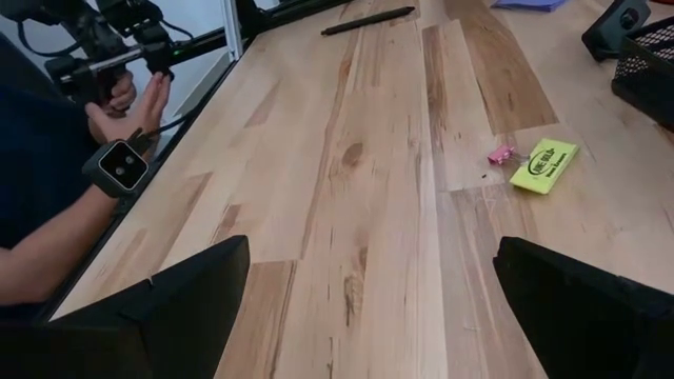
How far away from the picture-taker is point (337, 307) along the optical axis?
0.197 metres

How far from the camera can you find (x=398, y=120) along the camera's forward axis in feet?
0.996

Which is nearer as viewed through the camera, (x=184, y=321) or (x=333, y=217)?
(x=184, y=321)

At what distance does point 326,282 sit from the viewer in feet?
0.694

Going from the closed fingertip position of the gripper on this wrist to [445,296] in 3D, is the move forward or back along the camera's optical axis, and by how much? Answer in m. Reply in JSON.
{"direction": "forward", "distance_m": 0.070}

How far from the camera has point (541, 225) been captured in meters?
0.188

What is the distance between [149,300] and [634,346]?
0.294 ft

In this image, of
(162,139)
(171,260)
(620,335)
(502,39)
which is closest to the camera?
(620,335)

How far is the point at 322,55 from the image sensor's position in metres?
0.475

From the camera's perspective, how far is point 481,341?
6.25 inches

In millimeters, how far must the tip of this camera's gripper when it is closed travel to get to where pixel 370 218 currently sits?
127

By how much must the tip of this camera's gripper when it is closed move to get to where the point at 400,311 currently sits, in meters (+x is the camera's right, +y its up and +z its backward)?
(0.020, -0.046, -0.073)

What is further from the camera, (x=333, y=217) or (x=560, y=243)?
(x=333, y=217)

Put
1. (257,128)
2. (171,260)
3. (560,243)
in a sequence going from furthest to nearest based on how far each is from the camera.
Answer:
(257,128) > (171,260) > (560,243)

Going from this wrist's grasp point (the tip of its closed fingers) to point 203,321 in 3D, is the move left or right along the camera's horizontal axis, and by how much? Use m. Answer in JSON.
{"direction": "left", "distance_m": 0.043}

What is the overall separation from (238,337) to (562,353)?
0.179 metres

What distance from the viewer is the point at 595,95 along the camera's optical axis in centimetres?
24.2

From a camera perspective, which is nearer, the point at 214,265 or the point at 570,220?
the point at 214,265

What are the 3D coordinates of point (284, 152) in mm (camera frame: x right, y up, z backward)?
(-57, 36, -333)

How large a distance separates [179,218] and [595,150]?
0.331 m

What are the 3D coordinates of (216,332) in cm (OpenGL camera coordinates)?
(-3.2, -3.5, -8.5)

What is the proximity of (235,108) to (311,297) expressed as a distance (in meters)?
0.323

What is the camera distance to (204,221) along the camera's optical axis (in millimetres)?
300

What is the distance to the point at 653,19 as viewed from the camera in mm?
276

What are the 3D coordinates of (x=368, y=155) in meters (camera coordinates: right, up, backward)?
(0.020, 0.028, -0.284)

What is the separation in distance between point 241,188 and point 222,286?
0.238m

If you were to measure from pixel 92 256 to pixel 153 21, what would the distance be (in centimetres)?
58.8
